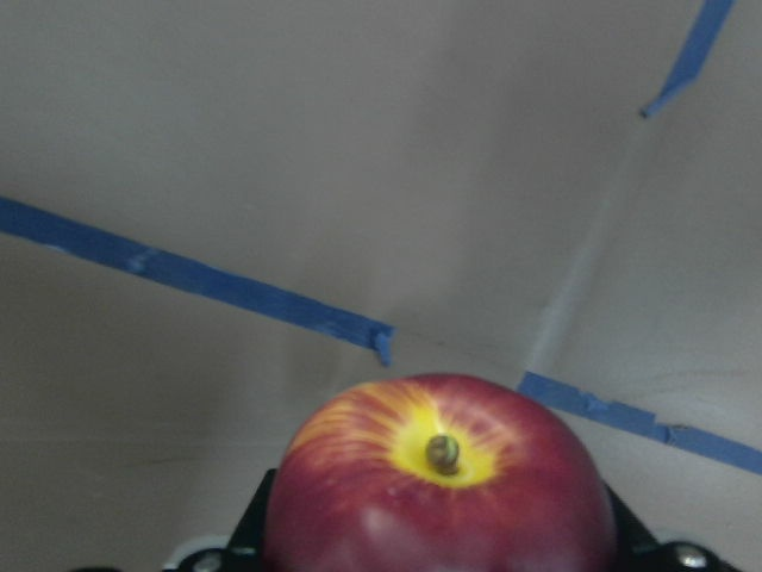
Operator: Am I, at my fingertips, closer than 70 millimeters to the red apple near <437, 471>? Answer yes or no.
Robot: Yes
